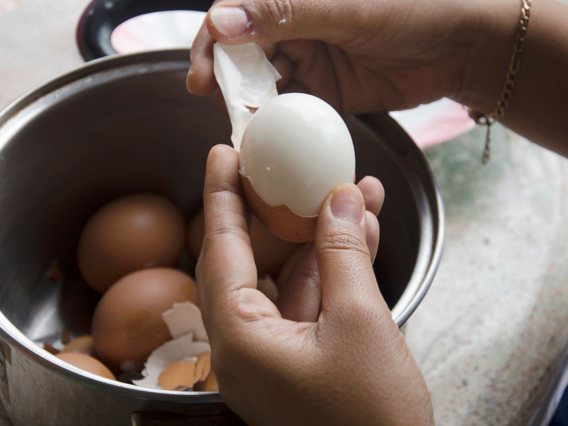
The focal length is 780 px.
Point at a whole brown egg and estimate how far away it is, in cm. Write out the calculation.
Pixel: (129, 239)
Edges: (79, 265), (179, 212)
Size in the image = √((179 − 79)² + (265 − 212)²) = 113 px
Actual size ≈ 5.2 cm
Depth = focal length × actual size ÷ size in the image = 780 × 5.2 ÷ 113 = 35.9 cm
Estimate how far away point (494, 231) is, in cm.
40.5
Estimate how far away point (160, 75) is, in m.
0.350
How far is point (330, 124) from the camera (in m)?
0.270
